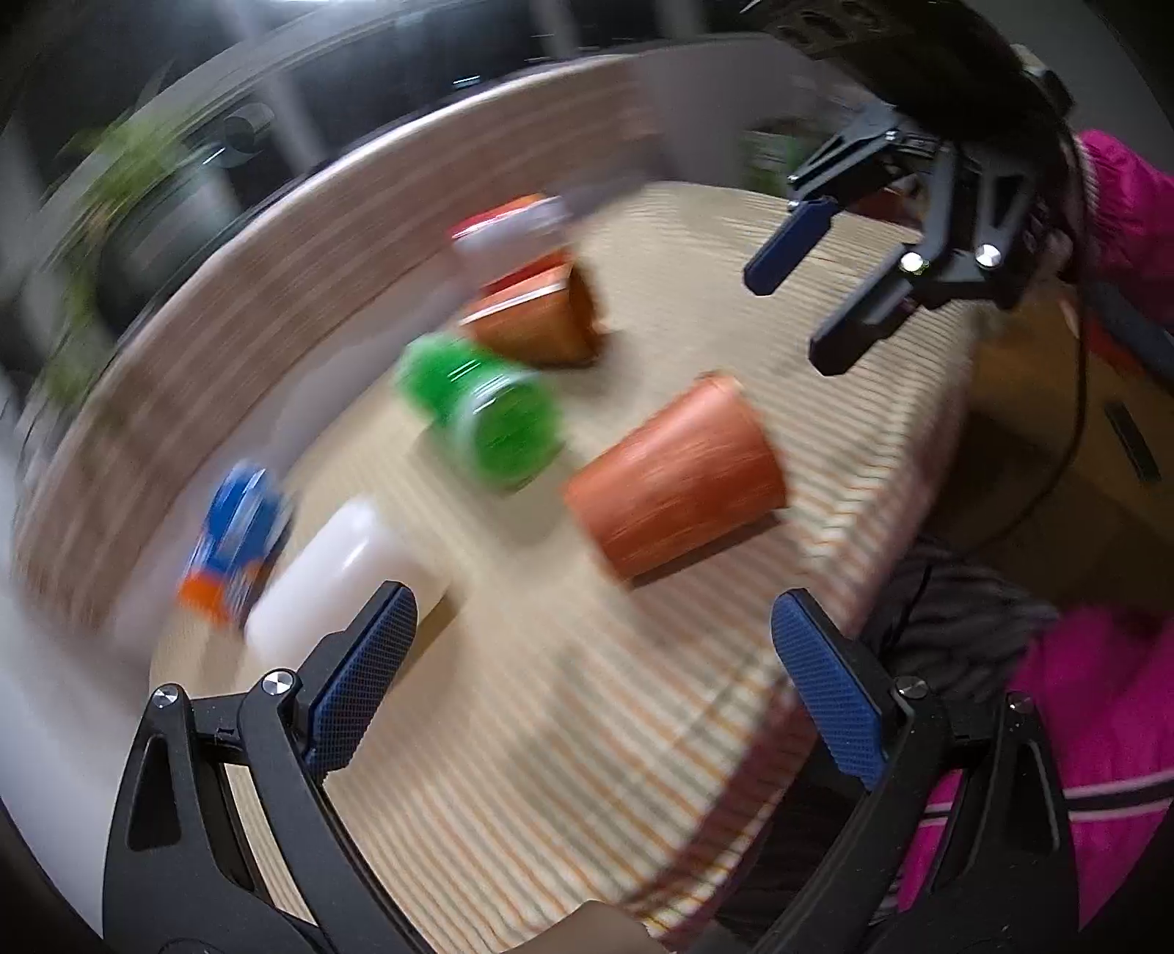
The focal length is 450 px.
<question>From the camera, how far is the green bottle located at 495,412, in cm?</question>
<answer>22.9 cm.</answer>
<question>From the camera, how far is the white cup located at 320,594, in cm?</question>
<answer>17.2 cm.</answer>
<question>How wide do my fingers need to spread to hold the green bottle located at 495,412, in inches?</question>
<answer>2.2 in.</answer>
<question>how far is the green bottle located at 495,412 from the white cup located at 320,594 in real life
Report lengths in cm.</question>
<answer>12.6 cm.</answer>
